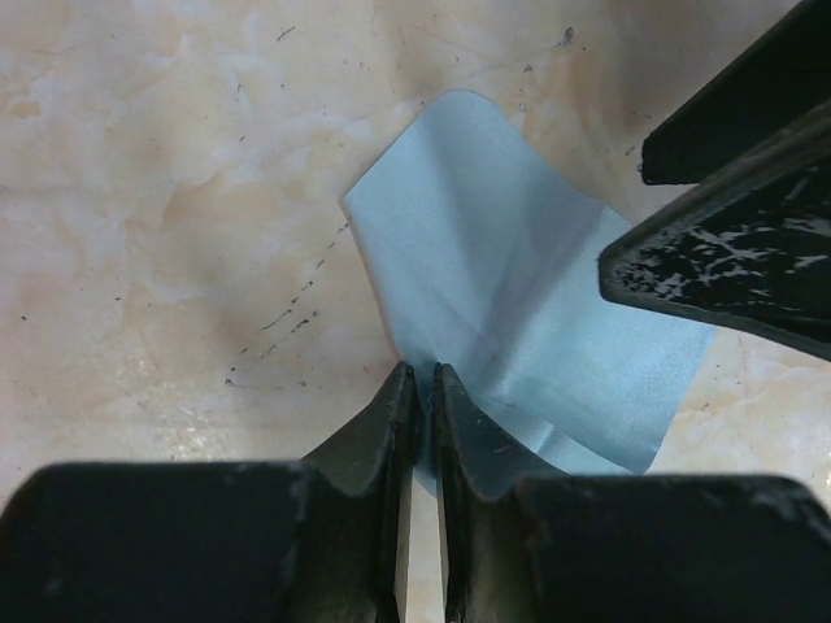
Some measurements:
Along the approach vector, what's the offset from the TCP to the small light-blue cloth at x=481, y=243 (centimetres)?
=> 3 centimetres more.
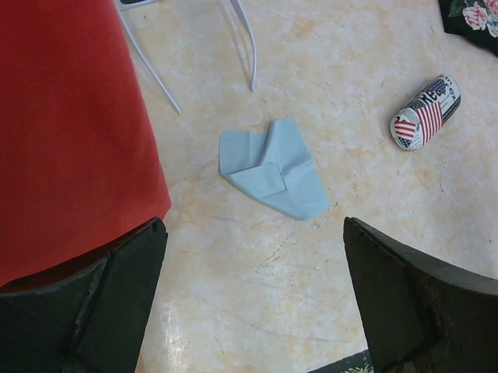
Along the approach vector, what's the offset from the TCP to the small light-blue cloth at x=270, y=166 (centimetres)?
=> 18 centimetres more.
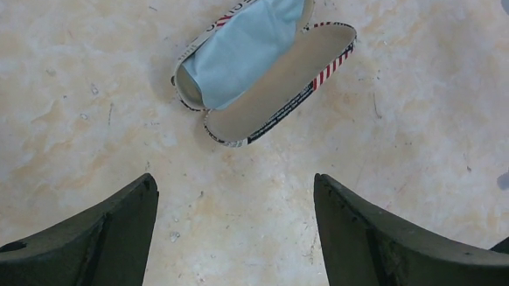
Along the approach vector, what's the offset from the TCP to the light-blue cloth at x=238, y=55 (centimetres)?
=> 16 centimetres more.
